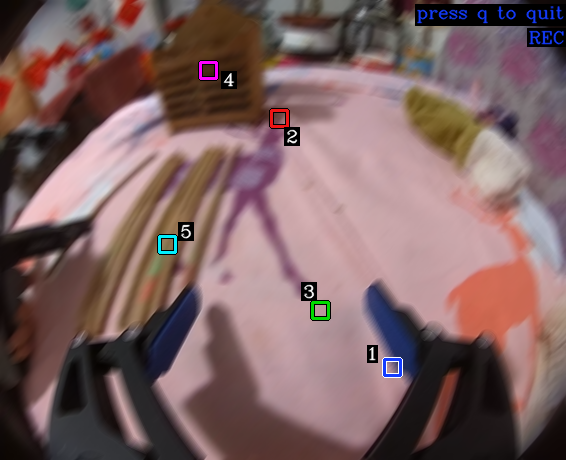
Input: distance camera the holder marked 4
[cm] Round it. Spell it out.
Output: twenty-one centimetres
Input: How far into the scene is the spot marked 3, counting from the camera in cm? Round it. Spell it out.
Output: twelve centimetres
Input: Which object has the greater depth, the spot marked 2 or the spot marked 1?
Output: the spot marked 2
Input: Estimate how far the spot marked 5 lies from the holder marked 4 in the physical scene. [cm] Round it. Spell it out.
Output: twenty-one centimetres
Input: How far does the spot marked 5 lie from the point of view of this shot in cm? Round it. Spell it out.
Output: fifteen centimetres
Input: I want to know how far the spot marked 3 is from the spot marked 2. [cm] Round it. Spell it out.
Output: twenty-five centimetres
